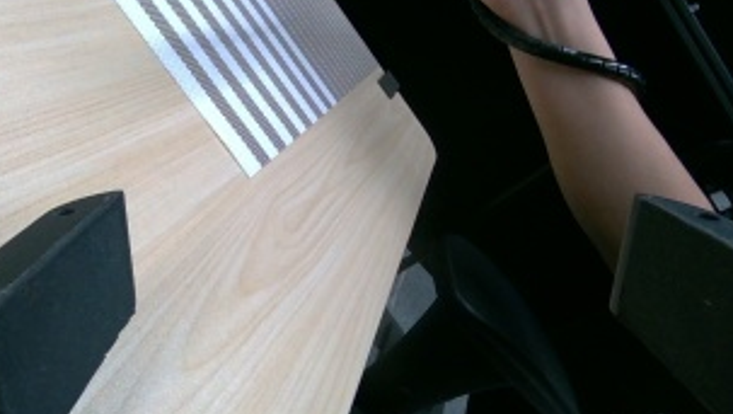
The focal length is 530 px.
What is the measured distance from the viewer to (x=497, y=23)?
35.7cm

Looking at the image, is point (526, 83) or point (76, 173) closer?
point (76, 173)

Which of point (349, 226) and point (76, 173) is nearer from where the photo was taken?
point (76, 173)

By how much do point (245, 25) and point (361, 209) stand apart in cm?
13.3

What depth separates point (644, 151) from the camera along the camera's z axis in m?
0.366

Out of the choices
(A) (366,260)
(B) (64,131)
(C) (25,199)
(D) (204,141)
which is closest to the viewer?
(C) (25,199)

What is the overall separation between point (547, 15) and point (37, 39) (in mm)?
298

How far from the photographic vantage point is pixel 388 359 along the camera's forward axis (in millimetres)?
504

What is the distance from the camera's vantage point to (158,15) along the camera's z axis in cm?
24.1

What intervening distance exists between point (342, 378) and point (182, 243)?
0.091m

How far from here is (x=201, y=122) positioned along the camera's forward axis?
23.1 cm

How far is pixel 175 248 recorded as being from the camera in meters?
0.184

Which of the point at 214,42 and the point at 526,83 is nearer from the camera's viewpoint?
the point at 214,42

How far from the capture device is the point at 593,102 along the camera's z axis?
1.177ft

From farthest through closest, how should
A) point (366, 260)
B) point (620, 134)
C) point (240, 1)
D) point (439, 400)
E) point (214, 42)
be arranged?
1. point (439, 400)
2. point (620, 134)
3. point (240, 1)
4. point (366, 260)
5. point (214, 42)

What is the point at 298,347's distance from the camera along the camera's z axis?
21.4 centimetres

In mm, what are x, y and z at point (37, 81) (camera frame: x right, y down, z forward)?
(-111, -42, 166)

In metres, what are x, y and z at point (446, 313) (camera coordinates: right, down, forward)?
(0.063, 0.085, 0.431)

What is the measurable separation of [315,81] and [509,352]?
0.272 metres

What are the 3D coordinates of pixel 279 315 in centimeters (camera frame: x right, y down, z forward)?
(-3.6, 4.4, 21.4)

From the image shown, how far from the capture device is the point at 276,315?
212 millimetres

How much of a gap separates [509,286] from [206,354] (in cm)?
38.7

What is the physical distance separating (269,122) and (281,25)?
0.366 feet
